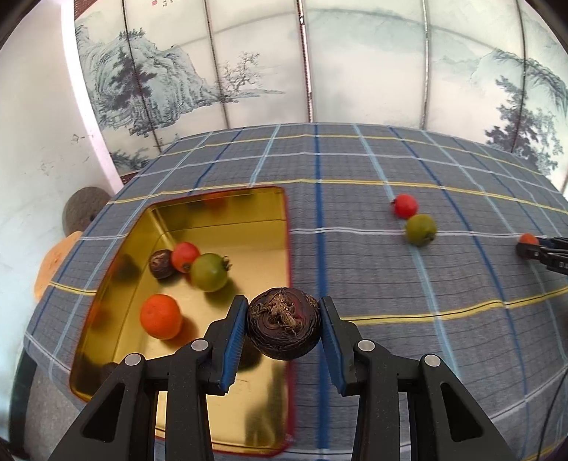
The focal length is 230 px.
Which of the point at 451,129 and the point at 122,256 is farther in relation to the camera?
the point at 451,129

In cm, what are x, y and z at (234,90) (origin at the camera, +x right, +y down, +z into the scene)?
(-24.0, -68.9, 94.8)

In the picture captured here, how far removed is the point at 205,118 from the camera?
1090 millimetres

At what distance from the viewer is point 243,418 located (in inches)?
4.67

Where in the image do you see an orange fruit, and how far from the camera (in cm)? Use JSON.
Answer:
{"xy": [160, 316], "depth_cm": 15.5}

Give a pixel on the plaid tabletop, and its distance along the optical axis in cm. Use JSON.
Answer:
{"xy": [355, 169], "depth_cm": 36.0}

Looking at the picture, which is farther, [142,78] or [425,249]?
[142,78]

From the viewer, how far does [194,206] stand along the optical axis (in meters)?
0.258

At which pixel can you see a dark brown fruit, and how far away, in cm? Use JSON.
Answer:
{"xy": [283, 328], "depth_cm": 9.5}

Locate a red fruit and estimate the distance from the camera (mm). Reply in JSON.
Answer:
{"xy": [406, 205], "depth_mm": 244}

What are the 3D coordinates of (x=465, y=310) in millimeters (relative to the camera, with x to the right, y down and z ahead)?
(173, 73, 155)

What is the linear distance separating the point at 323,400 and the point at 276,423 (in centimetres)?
3.7

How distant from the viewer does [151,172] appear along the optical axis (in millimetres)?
467

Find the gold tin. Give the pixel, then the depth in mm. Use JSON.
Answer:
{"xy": [221, 210], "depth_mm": 263}

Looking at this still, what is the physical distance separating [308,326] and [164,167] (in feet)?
1.695

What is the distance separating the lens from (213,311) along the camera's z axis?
19.1cm

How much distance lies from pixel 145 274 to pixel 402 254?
0.948ft

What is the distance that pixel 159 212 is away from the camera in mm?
256

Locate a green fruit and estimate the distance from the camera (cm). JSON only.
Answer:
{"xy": [420, 229], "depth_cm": 20.6}

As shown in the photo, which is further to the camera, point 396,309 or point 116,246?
point 116,246

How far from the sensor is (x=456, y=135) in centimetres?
72.3

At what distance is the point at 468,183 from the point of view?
31.5 centimetres

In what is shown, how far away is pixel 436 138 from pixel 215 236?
611mm
